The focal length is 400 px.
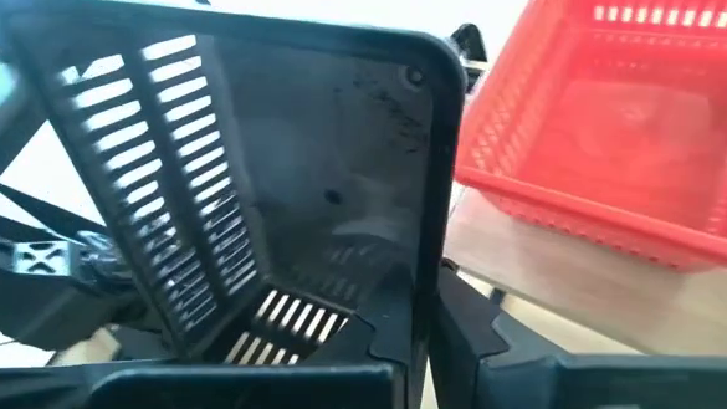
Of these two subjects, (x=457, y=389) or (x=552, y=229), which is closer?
(x=457, y=389)

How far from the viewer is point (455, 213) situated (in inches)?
8.92

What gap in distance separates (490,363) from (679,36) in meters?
0.263

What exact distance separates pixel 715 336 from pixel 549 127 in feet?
0.425

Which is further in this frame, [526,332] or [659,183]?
[659,183]

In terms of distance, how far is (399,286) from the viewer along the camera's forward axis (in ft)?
0.290

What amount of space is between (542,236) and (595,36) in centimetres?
14.4

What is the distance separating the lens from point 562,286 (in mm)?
187

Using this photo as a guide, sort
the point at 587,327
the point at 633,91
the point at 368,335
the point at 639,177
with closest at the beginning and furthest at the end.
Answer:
the point at 368,335 → the point at 587,327 → the point at 639,177 → the point at 633,91

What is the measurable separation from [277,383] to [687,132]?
246 millimetres

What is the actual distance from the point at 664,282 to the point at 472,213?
0.304 feet

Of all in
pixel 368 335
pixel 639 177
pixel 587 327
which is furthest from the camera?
pixel 639 177

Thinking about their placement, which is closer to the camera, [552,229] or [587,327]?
[587,327]

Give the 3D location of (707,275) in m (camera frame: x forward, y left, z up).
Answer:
(0.165, -0.147, -0.030)

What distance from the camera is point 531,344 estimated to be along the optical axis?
0.063 metres

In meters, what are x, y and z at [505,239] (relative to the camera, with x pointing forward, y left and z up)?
(0.208, -0.074, -0.018)

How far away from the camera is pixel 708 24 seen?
0.217 m

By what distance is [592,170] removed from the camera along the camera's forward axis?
0.211m

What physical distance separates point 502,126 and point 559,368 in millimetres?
179

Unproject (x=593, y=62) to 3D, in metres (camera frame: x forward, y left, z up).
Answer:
(0.242, -0.141, 0.087)

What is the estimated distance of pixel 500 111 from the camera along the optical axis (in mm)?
197

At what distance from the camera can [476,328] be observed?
0.068 m

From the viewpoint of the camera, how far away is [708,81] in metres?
0.208
